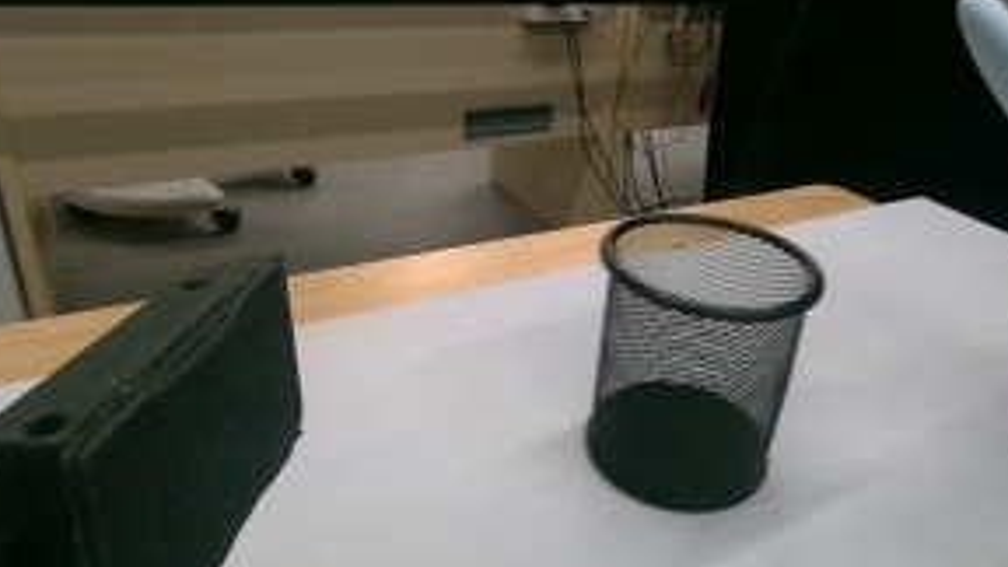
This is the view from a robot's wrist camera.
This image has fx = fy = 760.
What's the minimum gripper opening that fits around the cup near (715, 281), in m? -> Around 0.075 m across.
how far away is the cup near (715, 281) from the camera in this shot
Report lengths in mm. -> The cup near (715, 281) sits about 344 mm away.
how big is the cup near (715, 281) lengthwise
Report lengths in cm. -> Estimated 12.5 cm.
